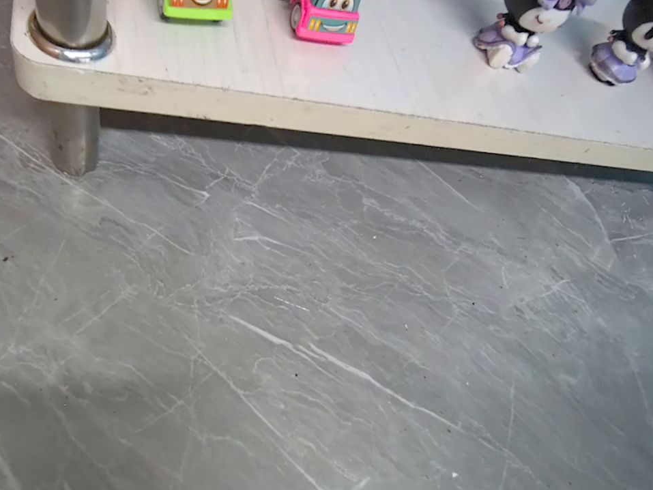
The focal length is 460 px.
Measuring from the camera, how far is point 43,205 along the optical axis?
0.639 ft

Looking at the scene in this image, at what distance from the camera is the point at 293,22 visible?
224 millimetres

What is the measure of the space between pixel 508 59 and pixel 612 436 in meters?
0.203

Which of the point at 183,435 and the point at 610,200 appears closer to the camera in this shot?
the point at 183,435

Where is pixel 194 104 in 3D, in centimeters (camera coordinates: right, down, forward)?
(-5.5, -5.4, 18.7)

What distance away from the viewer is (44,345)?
165mm

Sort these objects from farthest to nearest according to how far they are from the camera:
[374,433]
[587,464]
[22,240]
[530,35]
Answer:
[530,35] > [587,464] > [374,433] > [22,240]

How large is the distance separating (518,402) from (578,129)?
146 millimetres

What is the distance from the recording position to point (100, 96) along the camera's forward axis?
171mm

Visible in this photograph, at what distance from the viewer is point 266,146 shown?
0.906ft

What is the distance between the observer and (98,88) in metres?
0.168

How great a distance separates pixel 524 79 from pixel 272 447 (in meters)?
0.238

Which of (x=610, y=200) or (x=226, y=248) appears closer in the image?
(x=226, y=248)

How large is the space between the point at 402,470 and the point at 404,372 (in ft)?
0.149

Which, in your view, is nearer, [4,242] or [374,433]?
[4,242]

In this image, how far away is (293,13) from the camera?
22.5 cm

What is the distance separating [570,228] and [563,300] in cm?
6.6

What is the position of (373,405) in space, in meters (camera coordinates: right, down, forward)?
(0.021, 0.072, 0.221)

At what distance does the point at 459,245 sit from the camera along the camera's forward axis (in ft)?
1.003

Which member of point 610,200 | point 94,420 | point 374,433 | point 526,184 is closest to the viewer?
point 94,420

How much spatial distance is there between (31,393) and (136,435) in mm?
43

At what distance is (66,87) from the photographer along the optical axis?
6.42 inches

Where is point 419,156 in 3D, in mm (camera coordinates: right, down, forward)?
(59, -54, 333)
